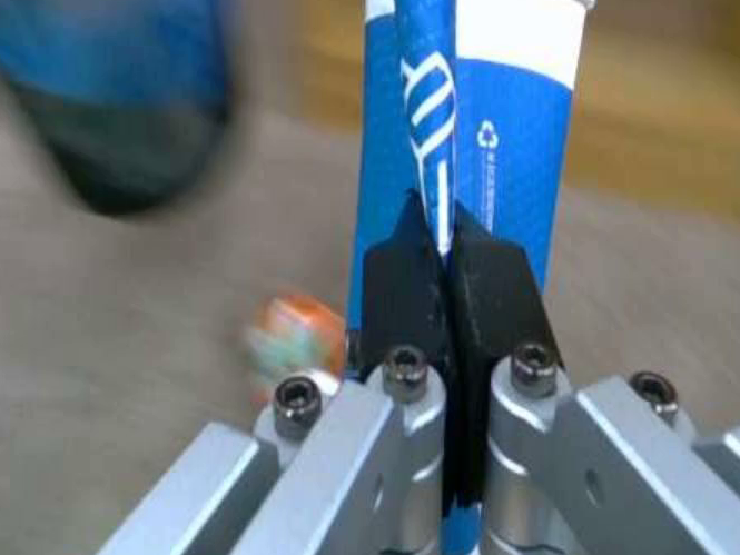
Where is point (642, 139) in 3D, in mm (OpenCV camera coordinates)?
(310, -117, 597)

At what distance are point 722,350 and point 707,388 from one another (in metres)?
0.05

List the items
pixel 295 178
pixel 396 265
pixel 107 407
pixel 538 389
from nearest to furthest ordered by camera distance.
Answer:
1. pixel 538 389
2. pixel 396 265
3. pixel 107 407
4. pixel 295 178

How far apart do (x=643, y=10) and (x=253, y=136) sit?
540mm

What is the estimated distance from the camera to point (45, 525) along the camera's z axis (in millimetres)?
426

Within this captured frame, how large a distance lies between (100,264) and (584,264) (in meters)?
0.51

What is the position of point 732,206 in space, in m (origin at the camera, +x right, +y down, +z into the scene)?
(0.423, -0.062, 0.611)

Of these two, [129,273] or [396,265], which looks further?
[129,273]

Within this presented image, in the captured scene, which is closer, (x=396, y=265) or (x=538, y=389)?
(x=538, y=389)

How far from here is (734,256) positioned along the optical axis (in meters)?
0.58

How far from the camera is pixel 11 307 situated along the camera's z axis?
0.54 meters

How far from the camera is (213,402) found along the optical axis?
48.4 cm

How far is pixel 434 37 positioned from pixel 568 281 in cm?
47.2

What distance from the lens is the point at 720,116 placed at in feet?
1.87

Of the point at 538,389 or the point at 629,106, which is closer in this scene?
the point at 538,389

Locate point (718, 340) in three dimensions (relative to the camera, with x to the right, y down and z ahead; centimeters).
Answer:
(33.8, 4.6, 51.6)

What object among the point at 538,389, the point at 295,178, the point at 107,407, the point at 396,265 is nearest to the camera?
the point at 538,389

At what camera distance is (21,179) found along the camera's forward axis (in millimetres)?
653

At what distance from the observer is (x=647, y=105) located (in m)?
0.58

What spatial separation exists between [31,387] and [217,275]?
0.581 ft

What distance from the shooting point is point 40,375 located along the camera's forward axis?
50.0 centimetres

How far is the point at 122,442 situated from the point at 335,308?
204 millimetres

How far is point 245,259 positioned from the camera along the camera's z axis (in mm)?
576
